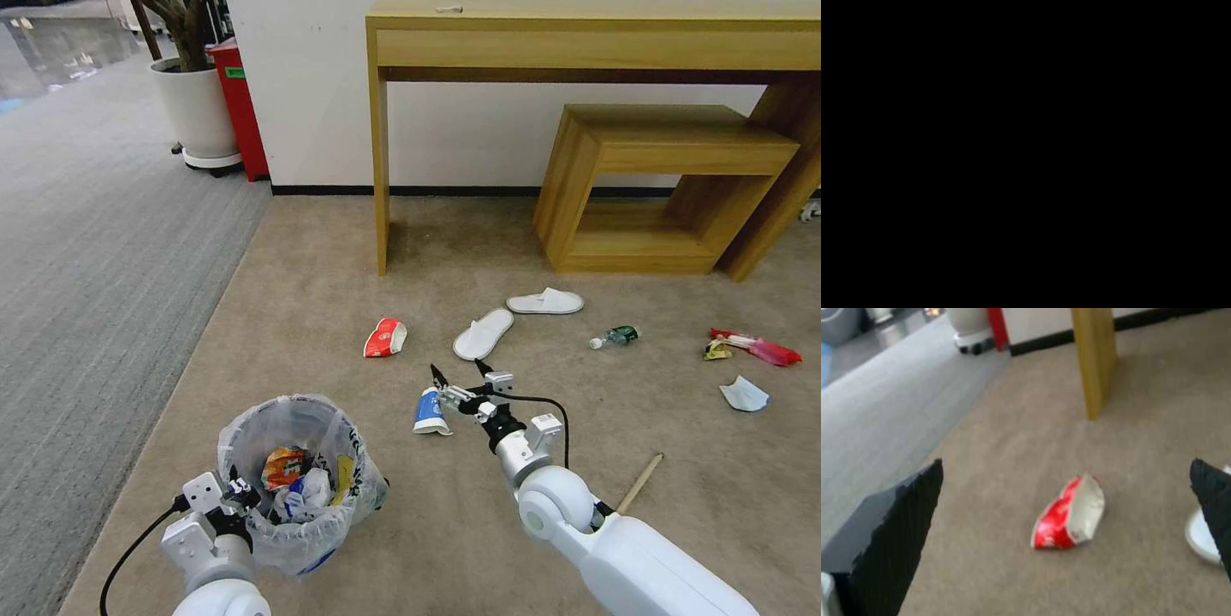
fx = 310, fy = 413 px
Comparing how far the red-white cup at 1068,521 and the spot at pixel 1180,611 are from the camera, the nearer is the spot at pixel 1180,611.
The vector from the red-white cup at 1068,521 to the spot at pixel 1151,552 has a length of 6.3 in.
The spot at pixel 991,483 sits 34.2 in from the camera.
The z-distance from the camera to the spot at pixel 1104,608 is 18.8 in.
